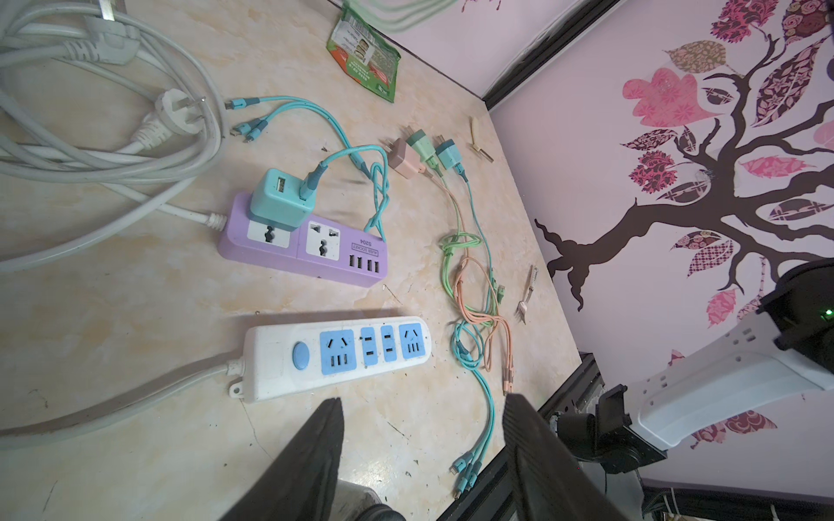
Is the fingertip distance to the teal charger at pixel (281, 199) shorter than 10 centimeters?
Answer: no
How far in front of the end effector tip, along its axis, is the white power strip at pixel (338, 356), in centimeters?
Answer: The white power strip at pixel (338, 356): 13.4 centimeters.
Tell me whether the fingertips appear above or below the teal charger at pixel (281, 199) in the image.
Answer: In the image, the fingertips are below the teal charger at pixel (281, 199).
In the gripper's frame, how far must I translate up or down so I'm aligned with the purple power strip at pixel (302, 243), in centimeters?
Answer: Move 3.1 centimeters down.
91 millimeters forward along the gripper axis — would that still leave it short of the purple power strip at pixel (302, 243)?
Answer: yes
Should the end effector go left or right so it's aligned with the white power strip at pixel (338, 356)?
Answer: Confirmed: left.
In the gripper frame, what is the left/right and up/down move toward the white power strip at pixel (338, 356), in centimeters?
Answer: It's 7.3 centimeters left and 11.2 centimeters down.
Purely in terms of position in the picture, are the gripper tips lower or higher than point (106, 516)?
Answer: The gripper tips are higher in the picture.
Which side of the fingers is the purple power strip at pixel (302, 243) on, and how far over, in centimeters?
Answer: My estimate is 10.9 centimeters left.
